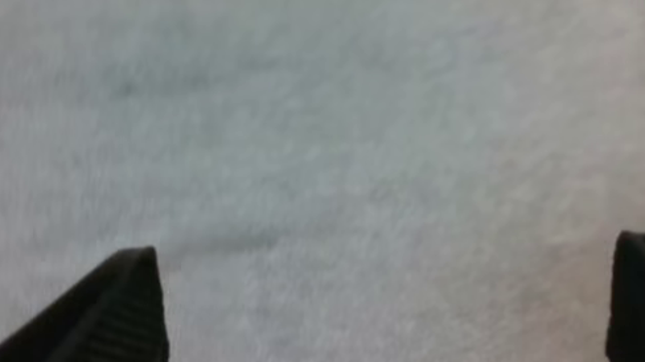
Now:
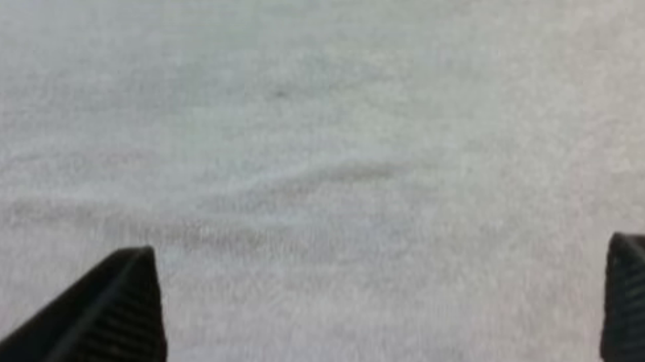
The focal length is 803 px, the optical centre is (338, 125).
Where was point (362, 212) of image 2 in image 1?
[242, 310]
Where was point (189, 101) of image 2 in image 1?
[4, 96]
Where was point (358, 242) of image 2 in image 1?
out of view
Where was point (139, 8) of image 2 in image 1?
out of view
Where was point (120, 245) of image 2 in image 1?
out of view
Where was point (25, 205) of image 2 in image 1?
out of view
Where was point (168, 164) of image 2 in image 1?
out of view
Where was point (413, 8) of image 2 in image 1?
out of view
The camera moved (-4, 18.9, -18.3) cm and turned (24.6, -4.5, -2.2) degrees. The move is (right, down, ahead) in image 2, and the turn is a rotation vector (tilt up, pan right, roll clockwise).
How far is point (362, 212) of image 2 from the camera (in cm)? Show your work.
Same point in image 1: (242, 310)
Lens distortion: small
With the camera's turn undone = (242, 310) rotated by (-24.6, 4.5, 2.2) degrees = (276, 735)
Shift in y = 735 − 212 = 523 px
Pixels from centre = 735 − 125 = 610 px
Depth = (focal length × move down − pixels from centre × move ahead) / shift = (803 × 18.9 − 610 × (-18.3)) / 523 = (15176.7 − (-11163)) / 523 = 26339.7 / 523 = 50.4 cm
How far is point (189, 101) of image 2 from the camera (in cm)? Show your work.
Same point in image 1: (4, 96)
Lens distortion: small
With the camera's turn undone = (4, 96) rotated by (-24.6, 4.5, 2.2) degrees = (49, 441)
Shift in y = 441 − 101 = 340 px
Pixels from centre = 441 − 125 = 316 px
Depth = (focal length × move down − pixels from centre × move ahead) / shift = (803 × 18.9 − 316 × (-18.3)) / 340 = (15176.7 − (-5782.8)) / 340 = 20959.5 / 340 = 61.6 cm
